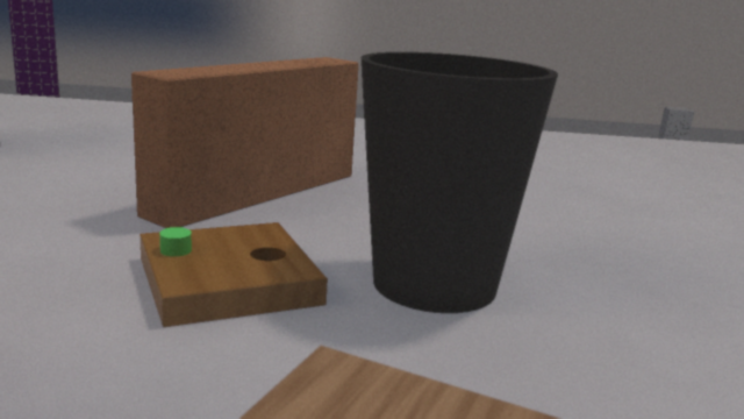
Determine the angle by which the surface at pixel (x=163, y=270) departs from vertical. 90 degrees
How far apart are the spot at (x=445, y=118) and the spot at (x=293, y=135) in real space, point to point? 162 mm
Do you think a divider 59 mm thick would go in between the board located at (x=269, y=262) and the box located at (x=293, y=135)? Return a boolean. false
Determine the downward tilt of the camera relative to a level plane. 19 degrees
